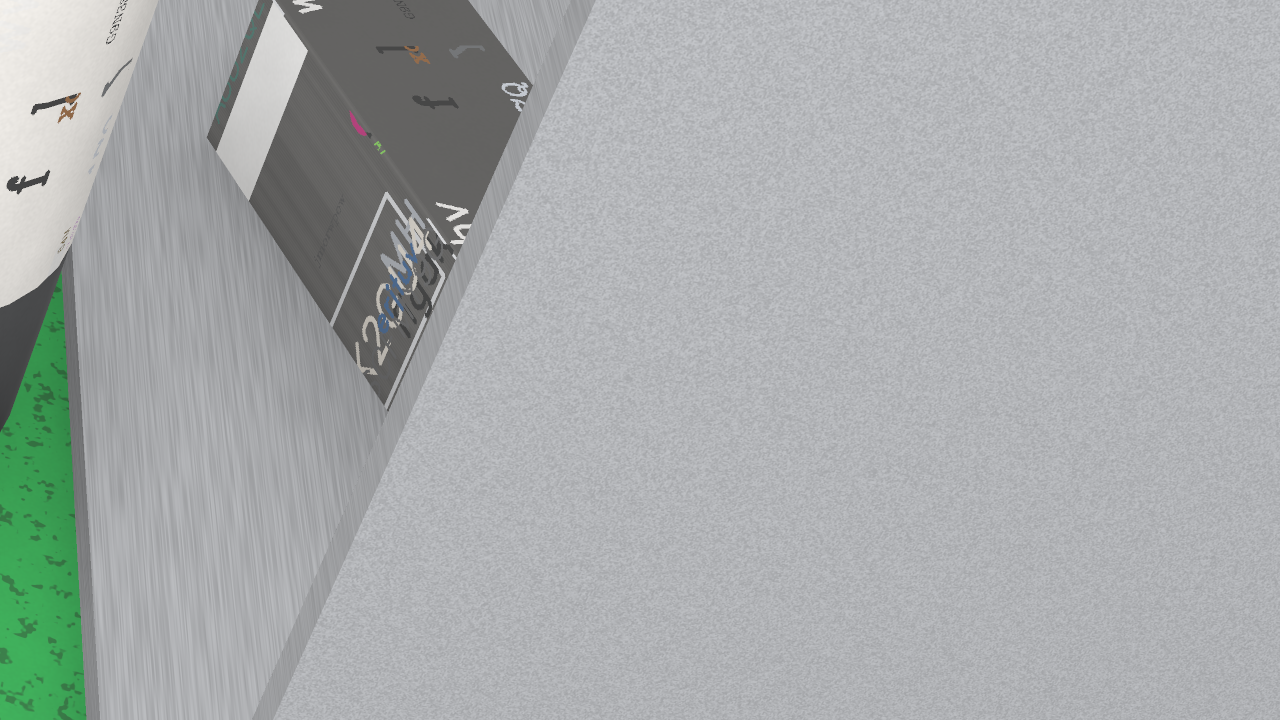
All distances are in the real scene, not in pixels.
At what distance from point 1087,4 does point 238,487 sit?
0.805 feet

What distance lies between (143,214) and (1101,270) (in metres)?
0.27

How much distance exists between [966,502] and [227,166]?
10.35 inches

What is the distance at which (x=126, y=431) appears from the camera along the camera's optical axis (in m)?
0.59

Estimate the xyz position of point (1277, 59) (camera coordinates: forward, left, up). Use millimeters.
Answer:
(394, -75, 36)

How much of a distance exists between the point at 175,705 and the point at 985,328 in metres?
0.18

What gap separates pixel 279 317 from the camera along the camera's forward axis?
629 millimetres

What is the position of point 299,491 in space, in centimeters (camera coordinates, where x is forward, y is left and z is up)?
(59.3, 6.1, -2.3)

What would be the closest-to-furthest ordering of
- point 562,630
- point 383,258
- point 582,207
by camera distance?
point 582,207 → point 562,630 → point 383,258

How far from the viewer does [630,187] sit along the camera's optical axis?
391 millimetres

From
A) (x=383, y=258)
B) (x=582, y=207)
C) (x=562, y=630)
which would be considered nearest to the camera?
(x=582, y=207)

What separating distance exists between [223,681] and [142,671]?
0.01 meters

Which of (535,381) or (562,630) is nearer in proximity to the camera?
(535,381)

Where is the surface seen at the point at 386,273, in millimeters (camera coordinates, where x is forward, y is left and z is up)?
(616, 47, 16)

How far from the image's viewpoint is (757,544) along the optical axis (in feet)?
1.42

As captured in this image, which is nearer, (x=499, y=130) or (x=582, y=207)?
(x=582, y=207)

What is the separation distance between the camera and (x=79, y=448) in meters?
0.58

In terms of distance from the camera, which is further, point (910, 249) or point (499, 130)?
point (499, 130)

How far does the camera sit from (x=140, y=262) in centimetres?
62.6

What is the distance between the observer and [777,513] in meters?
0.43

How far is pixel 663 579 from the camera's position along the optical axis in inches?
17.08

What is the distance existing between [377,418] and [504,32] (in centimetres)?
15.0

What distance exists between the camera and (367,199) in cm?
61.9
